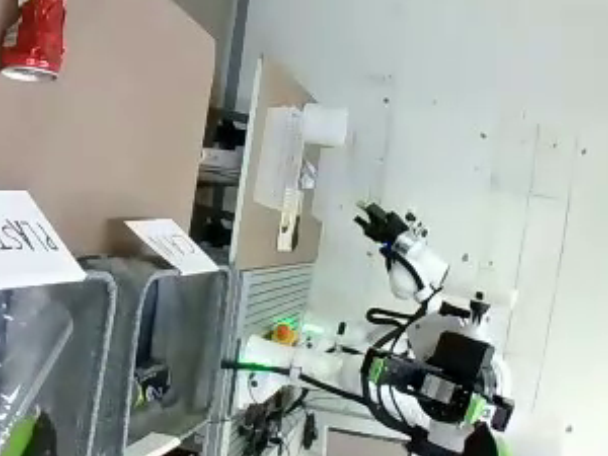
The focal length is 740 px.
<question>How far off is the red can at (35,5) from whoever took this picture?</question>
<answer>Approximately 23.0in</answer>
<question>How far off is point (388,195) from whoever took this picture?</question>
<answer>Approximately 145.5in</answer>
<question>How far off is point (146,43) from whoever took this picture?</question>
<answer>Approximately 34.2in</answer>
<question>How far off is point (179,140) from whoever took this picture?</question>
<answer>Approximately 39.8in</answer>
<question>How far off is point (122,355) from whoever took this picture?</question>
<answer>Approximately 28.6in</answer>
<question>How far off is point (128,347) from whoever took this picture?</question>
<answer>Approximately 28.7in</answer>
